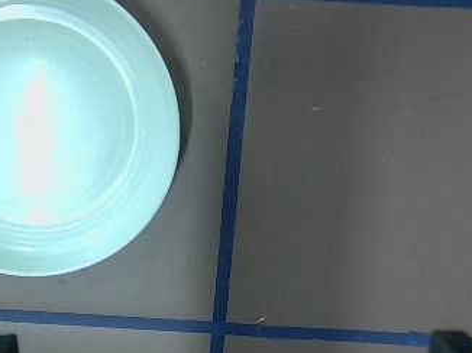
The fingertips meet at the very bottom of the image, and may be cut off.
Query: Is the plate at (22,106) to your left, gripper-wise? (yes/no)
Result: Yes
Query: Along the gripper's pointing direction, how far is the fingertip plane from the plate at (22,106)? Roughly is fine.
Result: About 30 centimeters
